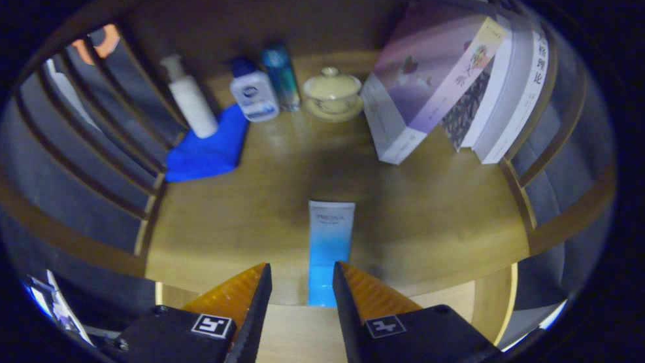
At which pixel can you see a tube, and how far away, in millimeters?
(329, 248), 204 millimeters

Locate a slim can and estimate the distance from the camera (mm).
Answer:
(281, 75), 266 mm

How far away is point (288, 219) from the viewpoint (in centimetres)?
22.9

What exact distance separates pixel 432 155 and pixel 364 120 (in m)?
0.118

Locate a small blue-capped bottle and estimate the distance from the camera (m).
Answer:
[253, 93], 0.271 m

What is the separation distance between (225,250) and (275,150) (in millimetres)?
168

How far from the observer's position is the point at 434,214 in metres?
0.208

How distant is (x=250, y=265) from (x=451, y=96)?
286 millimetres

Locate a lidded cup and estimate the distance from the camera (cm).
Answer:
[332,91], 25.8 cm

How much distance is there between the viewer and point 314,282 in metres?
0.183

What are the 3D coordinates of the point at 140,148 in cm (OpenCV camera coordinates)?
(-27.5, -5.9, 22.6)

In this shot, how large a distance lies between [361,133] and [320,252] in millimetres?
191

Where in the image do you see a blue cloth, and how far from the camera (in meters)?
[208,150], 0.281 meters

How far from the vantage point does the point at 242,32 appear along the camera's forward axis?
0.688 ft

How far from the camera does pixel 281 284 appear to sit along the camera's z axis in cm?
18.6

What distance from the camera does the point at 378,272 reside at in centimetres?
18.3

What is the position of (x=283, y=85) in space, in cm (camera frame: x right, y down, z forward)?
(-5.7, -16.8, 28.5)

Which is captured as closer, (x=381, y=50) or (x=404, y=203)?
(x=404, y=203)

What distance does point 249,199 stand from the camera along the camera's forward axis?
250 mm

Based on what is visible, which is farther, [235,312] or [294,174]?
[294,174]

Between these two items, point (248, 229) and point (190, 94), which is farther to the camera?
point (190, 94)

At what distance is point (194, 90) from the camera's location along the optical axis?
254mm

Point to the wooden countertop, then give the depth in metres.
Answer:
(438, 219), 0.204 metres
